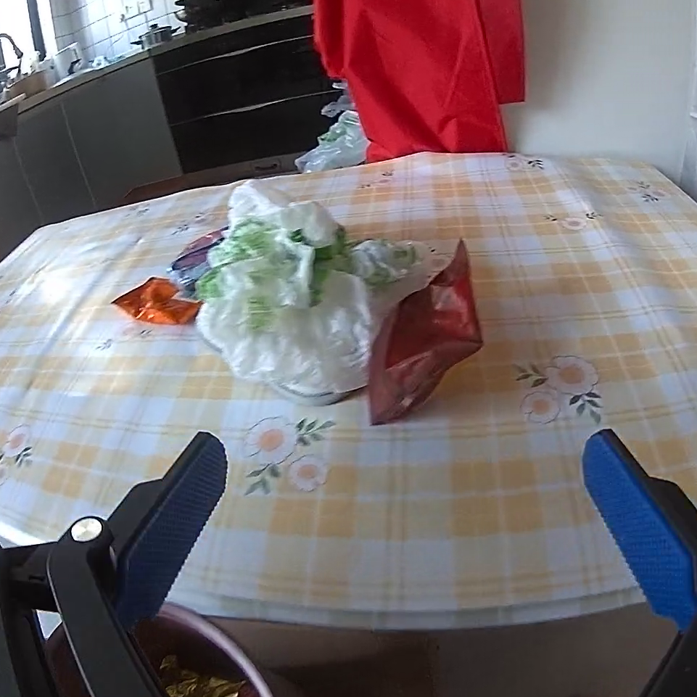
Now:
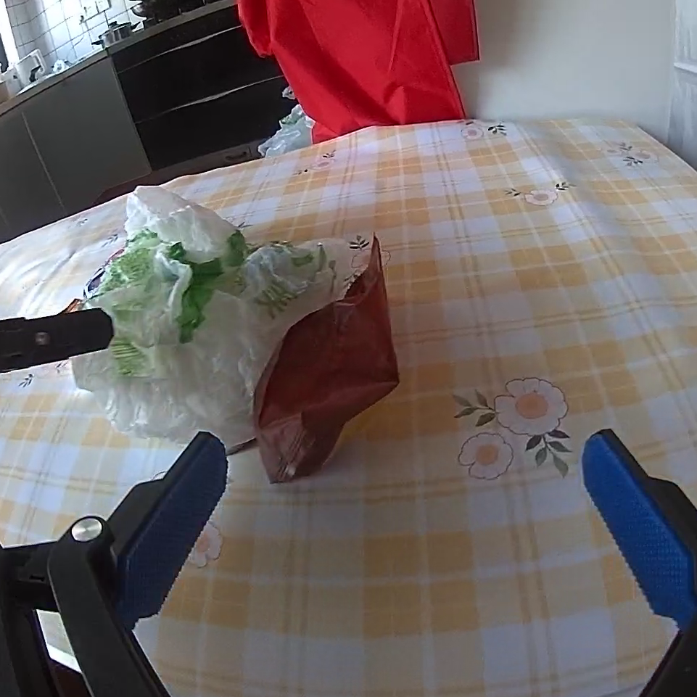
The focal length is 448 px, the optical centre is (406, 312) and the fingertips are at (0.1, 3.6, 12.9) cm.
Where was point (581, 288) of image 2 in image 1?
[607, 294]
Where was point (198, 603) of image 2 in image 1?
[307, 521]
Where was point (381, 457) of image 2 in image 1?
[461, 406]
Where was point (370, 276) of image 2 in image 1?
[455, 269]
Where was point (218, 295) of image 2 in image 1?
[335, 273]
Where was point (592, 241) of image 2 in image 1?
[616, 260]
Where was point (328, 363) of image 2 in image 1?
[429, 330]
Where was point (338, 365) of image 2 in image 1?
[436, 332]
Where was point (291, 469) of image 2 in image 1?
[407, 404]
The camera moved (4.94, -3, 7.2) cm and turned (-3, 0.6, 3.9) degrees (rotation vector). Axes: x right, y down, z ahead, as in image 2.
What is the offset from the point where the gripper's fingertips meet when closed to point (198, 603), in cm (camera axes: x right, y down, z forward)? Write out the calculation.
Match in image 1: (307, 521)
Lens distortion: too large to triangulate
Depth by eye ≈ 16.6 cm
Right of the camera ≈ -10.1 cm
Down from the camera ≈ 14.2 cm
From the fingertips = (right, down, depth) − fingertips = (-10.1, 14.2, 16.6) − (0.1, 3.6, 12.9) = (-10.2, 10.6, 3.7) cm
Would closing now pinch that exact spot? no
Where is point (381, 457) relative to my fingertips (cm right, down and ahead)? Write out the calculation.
Match in image 1: (461, 406)
Lens distortion: small
With the camera's turn undone = (461, 406) rotated by (3, -0.6, -3.9) degrees = (461, 378)
Parallax in x = 461 − 381 = 80 px
Pixels from centre = 461 − 406 = 55 px
Depth = (focal length × move right − pixels from centre × move ahead) ÷ parallax = (448 × 4.94 − 55 × 7.2) ÷ 80 = (2213.12 − 396) ÷ 80 = 1817.12 ÷ 80 = 22.7 cm
Right of the camera ≈ -1.3 cm
Down from the camera ≈ 7.6 cm
From the fingertips = (right, down, depth) − fingertips = (-1.3, 7.6, 22.7) − (0.1, 3.6, 12.9) = (-1.4, 4.0, 9.8) cm
Would closing now pinch that exact spot? no
